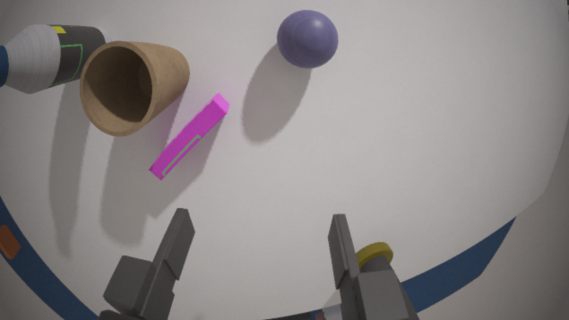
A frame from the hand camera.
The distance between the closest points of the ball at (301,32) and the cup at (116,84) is 8.8 cm.
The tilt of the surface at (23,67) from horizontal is 63 degrees.
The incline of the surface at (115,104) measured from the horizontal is 89 degrees.
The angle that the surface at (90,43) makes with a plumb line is 0 degrees.
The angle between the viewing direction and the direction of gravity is 28 degrees.
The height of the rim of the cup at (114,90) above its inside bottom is 9.4 cm.
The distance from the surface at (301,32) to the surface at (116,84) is 16.6 cm.
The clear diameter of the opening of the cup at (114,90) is 5.9 cm.
